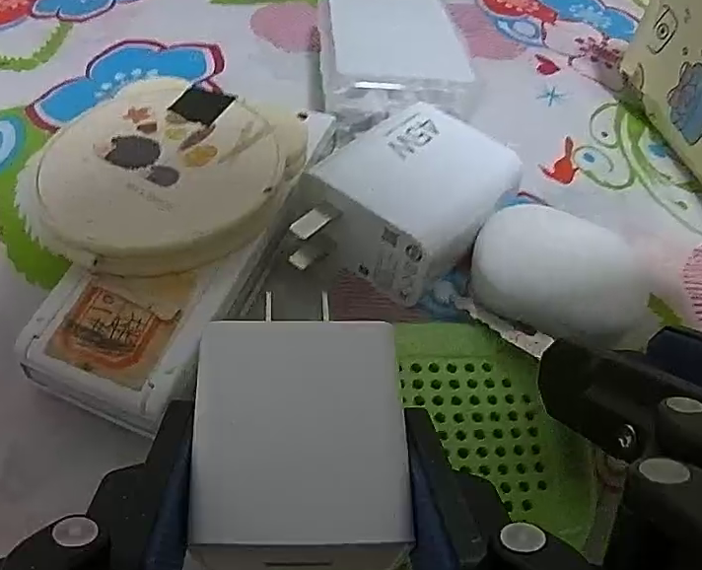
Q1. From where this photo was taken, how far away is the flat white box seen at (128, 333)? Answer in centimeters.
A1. 13.6

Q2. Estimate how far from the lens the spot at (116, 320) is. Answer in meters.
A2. 0.137

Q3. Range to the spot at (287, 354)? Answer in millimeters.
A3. 113

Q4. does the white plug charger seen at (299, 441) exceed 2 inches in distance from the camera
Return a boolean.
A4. true

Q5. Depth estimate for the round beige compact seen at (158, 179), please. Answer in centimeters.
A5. 15.6

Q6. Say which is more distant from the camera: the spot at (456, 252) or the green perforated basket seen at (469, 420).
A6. spot at (456, 252)

